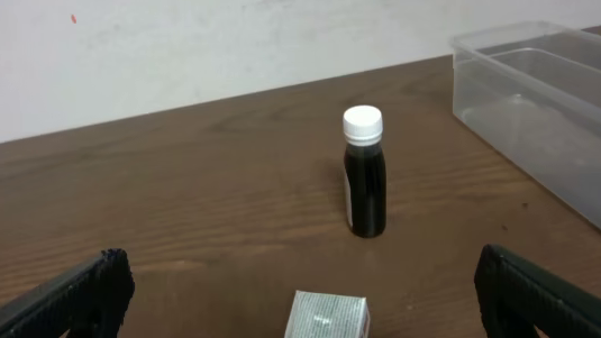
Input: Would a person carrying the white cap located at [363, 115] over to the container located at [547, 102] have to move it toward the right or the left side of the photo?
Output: right
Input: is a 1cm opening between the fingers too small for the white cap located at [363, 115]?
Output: yes
